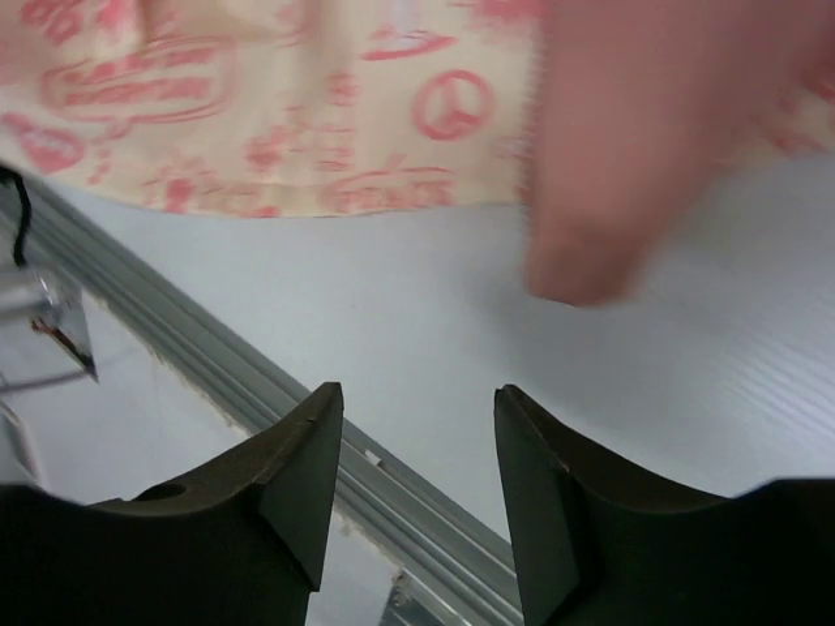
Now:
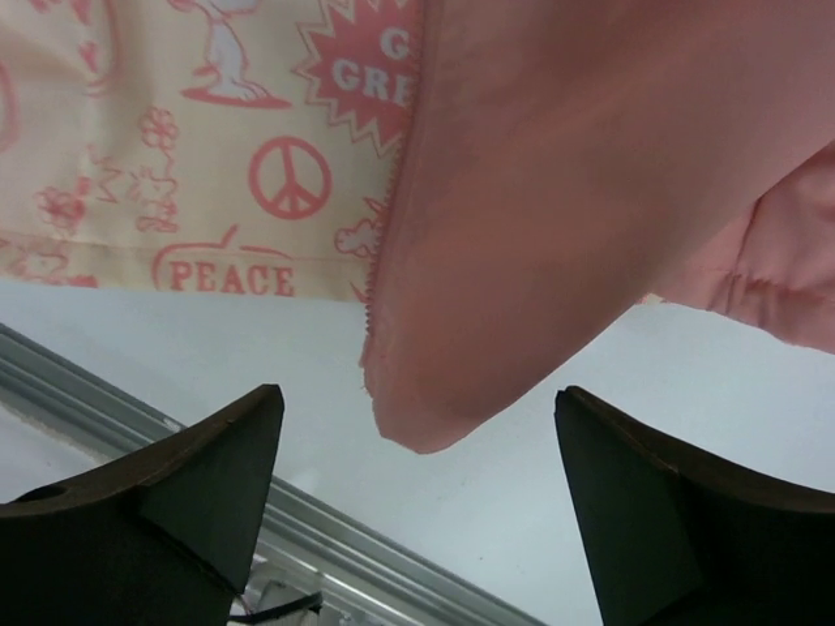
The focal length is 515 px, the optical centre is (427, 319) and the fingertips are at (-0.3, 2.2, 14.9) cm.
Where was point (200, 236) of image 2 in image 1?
[369, 167]
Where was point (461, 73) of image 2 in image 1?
out of view
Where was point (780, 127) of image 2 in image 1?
out of view
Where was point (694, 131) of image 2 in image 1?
out of view
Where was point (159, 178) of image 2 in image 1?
[341, 124]
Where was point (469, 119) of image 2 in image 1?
out of view
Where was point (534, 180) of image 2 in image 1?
out of view
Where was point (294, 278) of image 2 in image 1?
[453, 188]
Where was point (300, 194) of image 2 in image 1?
[461, 117]
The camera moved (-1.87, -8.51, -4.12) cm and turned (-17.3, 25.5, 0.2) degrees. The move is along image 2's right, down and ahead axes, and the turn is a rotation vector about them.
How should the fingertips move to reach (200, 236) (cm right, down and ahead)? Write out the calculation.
In image 1: (369, 167)
Lens distortion: small
With the camera's turn undone = (369, 167) rotated by (17.3, -25.5, -0.2) degrees = (67, -79)
Disparity in y = -79 − 236 = -315 px
Pixels from centre = -79 − 319 = -398 px
Depth = (focal length × move down − pixels from centre × move ahead) / disparity = (515 × (-8.51) − (-398) × (-4.12)) / (-315) = (-4382.65 − 1639.76) / (-315) = -6022.41 / (-315) = 19.1 cm
Right of the camera = (x − centre x) × depth / focal length = (200 − 427) × 19.1 / 515 = -8.4 cm
Down from the camera = (y − centre y) × depth / focal length = (236 − 319) × 19.1 / 515 = -3.1 cm
From the fingertips = (right, down, depth) − fingertips = (-8.4, -3.1, 19.1) − (-0.3, 2.2, 14.9) = (-8.1, -5.3, 4.2) cm
Between the fingers? no
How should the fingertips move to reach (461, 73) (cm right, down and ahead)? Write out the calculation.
In image 1: out of view, so can't triangulate
Depth ≈ 14.7 cm
Right of the camera = (x − centre x) × depth / focal length = (461 − 427) × 14.7 / 515 = 1.0 cm
Down from the camera = (y − centre y) × depth / focal length = (73 − 319) × 14.7 / 515 = -7.0 cm
From the fingertips = (right, down, depth) − fingertips = (1.0, -7.0, 14.7) − (-0.3, 2.2, 14.9) = (1.3, -9.2, -0.2) cm
Between the fingers? no
